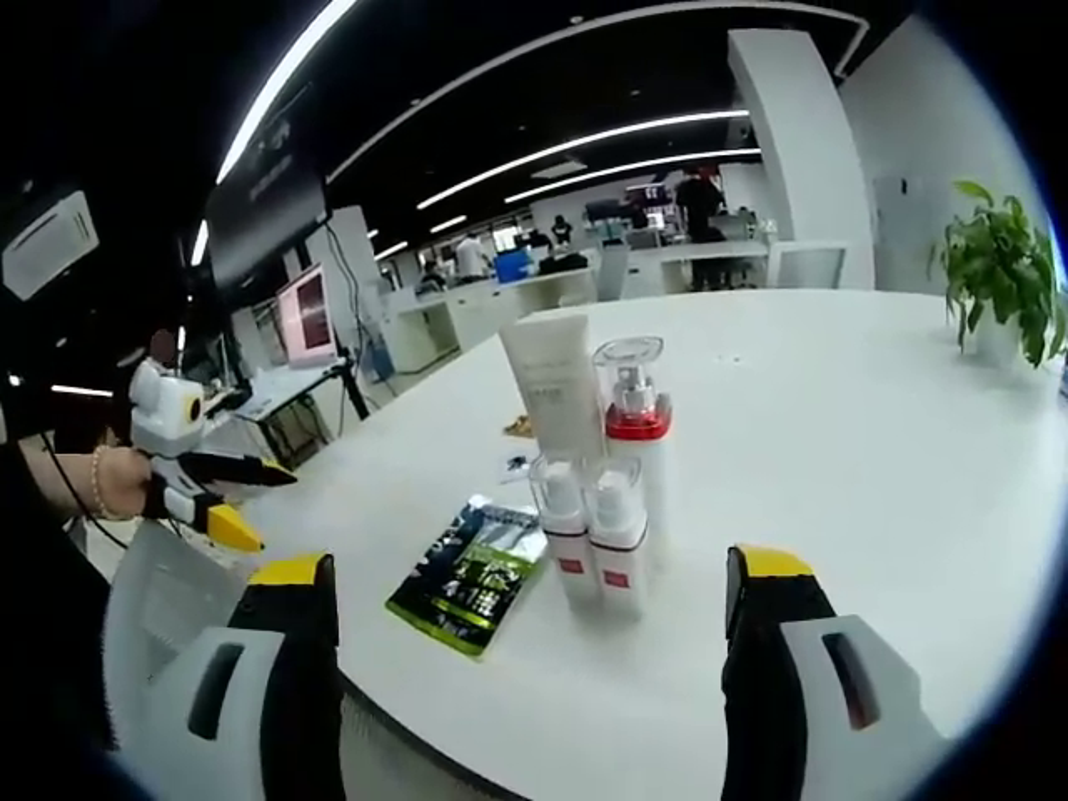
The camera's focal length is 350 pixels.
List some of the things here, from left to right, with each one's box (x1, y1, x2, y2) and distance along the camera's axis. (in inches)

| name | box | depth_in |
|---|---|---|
| computer monitor | [277, 265, 337, 367] | 29.8 |
| black green snack packet | [385, 496, 547, 657] | 10.4 |
| white squeeze tube | [501, 315, 604, 464] | 8.5 |
| white squeeze tube | [529, 456, 599, 609] | 7.2 |
| computer monitor | [586, 199, 629, 222] | 180.6 |
| white squeeze tube | [587, 459, 649, 617] | 6.3 |
| white squeeze tube | [594, 337, 676, 567] | 7.6 |
| white chair | [766, 240, 849, 289] | 34.1 |

